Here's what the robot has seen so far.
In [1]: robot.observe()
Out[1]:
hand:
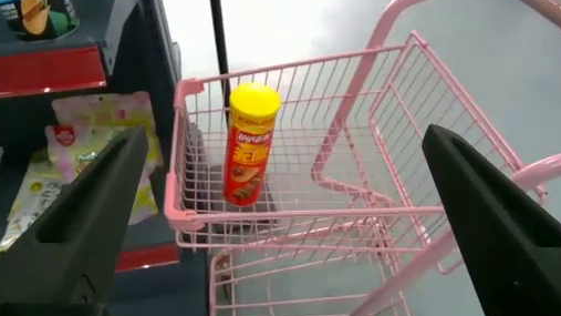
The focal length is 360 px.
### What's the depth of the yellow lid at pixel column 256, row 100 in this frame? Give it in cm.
About 48.1 cm.

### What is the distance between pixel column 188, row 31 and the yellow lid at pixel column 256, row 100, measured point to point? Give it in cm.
~179.0 cm

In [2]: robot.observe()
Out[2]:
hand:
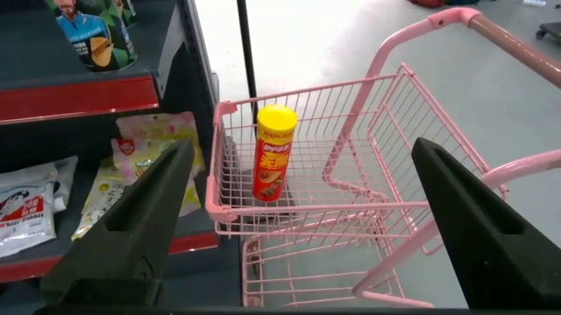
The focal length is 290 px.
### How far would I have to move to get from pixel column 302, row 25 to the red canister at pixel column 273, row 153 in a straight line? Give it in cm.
It's about 229.6 cm.

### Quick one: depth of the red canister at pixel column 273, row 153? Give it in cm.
About 50.8 cm.

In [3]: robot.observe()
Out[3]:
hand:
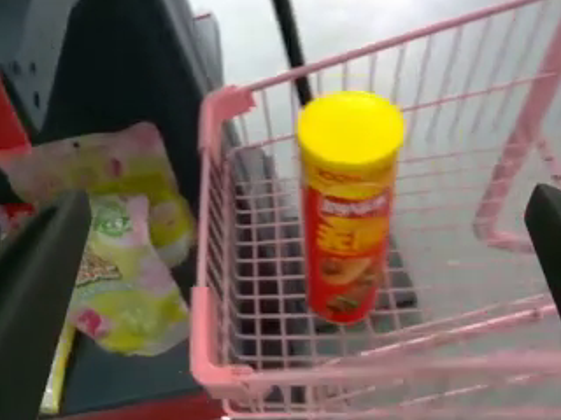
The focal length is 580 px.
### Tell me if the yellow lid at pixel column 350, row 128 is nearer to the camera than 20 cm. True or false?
False

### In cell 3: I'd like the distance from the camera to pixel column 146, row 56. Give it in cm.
The camera is 61.3 cm from pixel column 146, row 56.

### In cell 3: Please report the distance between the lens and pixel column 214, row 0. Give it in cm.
Maybe 197.8 cm.

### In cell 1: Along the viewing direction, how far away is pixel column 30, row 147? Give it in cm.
It's about 79.1 cm away.

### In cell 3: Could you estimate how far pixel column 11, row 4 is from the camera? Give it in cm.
I'd say 31.5 cm.

